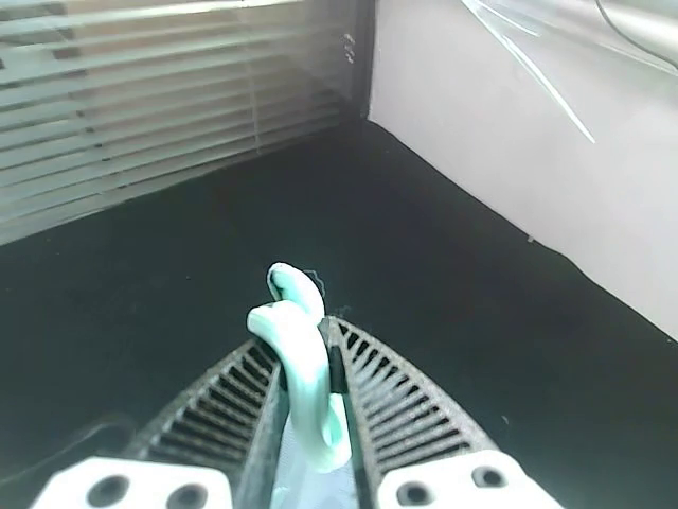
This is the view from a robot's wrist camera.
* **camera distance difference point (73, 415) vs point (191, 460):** 11.5 inches
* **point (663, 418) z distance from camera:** 15.8 inches
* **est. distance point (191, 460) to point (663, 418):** 17.7 inches
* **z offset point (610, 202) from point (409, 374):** 14.1 inches
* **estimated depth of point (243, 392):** 4.1 inches
